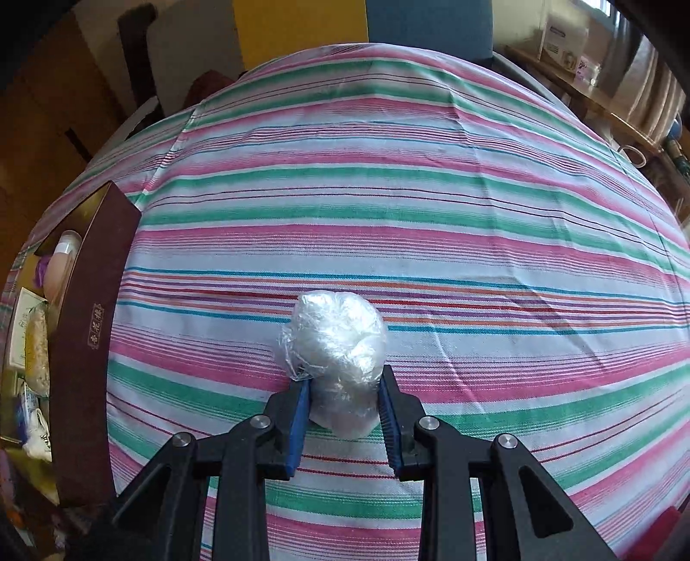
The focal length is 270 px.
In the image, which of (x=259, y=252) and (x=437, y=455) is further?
(x=259, y=252)

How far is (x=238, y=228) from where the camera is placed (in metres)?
0.18

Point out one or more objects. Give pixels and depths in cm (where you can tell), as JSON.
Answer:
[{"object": "striped tablecloth", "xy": [431, 215], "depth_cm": 17.2}, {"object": "crumpled clear plastic ball", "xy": [336, 345]}]

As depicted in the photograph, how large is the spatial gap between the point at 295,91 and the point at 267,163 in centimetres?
13.3

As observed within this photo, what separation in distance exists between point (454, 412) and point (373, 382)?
5.3cm

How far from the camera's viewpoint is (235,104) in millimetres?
257

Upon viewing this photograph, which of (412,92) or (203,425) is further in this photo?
(412,92)

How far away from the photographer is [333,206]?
18.0 cm

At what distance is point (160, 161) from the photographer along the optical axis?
0.25m

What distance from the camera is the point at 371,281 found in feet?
0.51

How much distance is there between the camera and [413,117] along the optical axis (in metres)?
0.22

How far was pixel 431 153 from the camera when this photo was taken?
7.83 inches

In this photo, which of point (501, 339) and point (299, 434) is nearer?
point (299, 434)

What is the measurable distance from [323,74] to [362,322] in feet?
0.99

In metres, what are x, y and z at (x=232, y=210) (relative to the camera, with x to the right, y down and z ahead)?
(-0.087, -0.071, 0.188)

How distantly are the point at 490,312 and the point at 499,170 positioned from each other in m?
0.14

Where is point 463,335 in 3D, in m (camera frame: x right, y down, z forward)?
(0.067, 0.019, 0.137)

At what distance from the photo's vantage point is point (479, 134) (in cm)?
21.1
